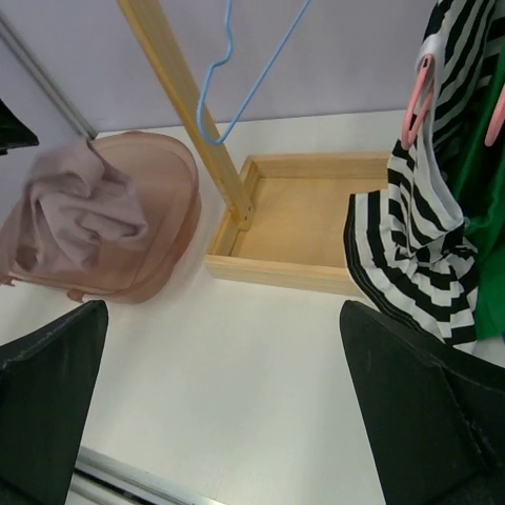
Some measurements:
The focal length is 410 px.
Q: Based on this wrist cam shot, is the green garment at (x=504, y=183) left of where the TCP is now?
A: no
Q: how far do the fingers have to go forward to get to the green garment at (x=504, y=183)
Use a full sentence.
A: Projected onto the approach axis, the distance from the fingertips to the green garment at (x=504, y=183) comes to 188 millimetres.
